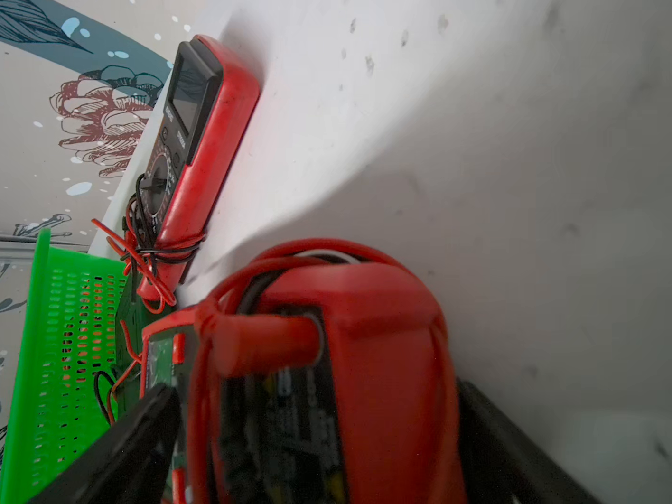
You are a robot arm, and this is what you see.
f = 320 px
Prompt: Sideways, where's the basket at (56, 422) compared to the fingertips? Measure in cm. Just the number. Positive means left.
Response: 21.2

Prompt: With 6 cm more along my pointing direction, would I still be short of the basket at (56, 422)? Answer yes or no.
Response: Yes.

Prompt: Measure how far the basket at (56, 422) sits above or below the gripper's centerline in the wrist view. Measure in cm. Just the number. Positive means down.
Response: 17.4

